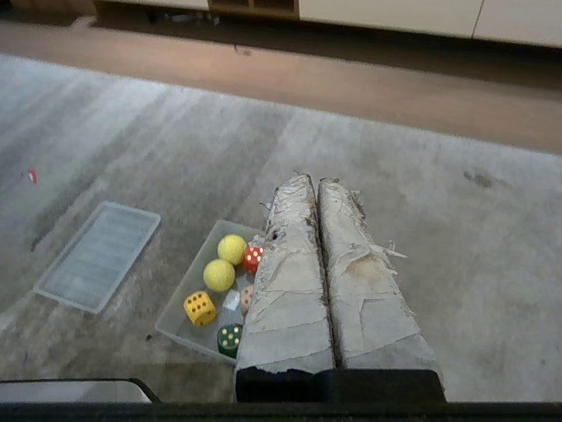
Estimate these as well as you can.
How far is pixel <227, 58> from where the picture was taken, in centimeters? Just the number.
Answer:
144.9
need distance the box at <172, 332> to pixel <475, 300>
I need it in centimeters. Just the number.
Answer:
61.7
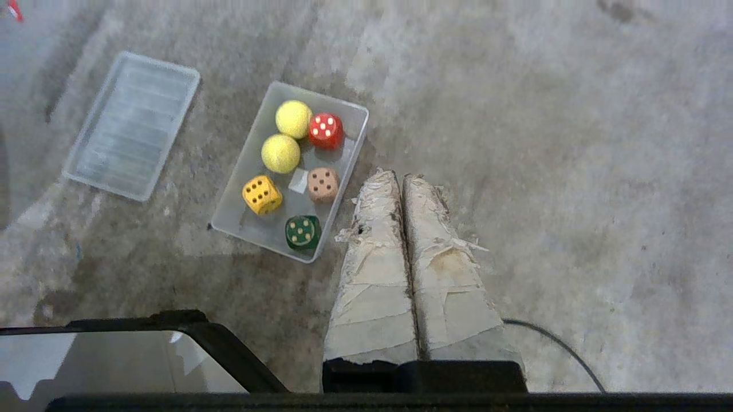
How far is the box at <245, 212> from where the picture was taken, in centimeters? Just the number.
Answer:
66.6
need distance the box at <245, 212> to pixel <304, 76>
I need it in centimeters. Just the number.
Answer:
28.3
